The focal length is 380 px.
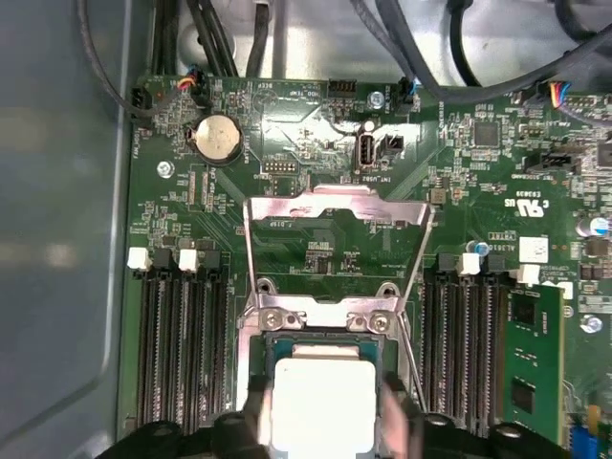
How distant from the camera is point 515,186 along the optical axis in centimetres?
17.3

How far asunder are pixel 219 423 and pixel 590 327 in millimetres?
166

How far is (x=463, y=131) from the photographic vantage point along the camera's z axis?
174mm

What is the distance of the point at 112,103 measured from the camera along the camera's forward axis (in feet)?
0.519

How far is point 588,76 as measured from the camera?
188 mm

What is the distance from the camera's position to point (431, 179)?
173mm

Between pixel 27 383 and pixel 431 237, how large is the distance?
6.23 inches

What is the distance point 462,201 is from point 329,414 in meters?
0.110

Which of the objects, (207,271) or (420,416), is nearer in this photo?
(420,416)

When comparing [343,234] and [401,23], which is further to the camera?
[343,234]

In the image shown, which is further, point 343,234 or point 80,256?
point 343,234

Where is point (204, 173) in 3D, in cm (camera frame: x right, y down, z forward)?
(-4.5, -2.7, 17.1)

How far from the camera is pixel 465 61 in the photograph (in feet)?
0.588

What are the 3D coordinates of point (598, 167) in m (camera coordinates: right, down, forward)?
(0.136, -0.030, 0.174)

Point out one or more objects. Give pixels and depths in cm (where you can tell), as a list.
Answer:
- small square silvery-beige cpu (323, 396): 15.8 cm
- thin silver frame-shaped cpu cover (286, 207)
- green memory stick (534, 363): 14.7 cm

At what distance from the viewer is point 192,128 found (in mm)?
166

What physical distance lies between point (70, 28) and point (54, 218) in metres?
0.065

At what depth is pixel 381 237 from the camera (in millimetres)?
171
